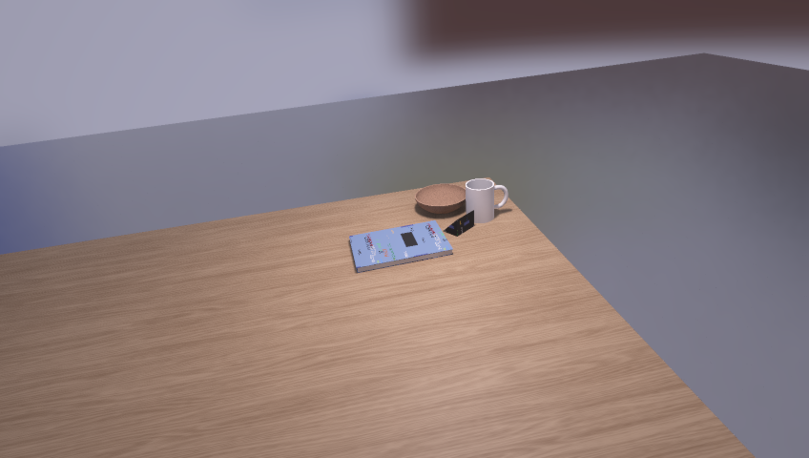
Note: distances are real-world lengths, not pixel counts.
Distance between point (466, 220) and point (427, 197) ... 7 in
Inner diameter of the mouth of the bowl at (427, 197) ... 5 in
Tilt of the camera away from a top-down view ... 62°
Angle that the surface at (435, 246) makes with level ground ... 1°
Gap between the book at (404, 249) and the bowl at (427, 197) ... 1 in
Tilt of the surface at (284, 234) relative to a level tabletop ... 0°
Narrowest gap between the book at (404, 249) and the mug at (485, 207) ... 3 in
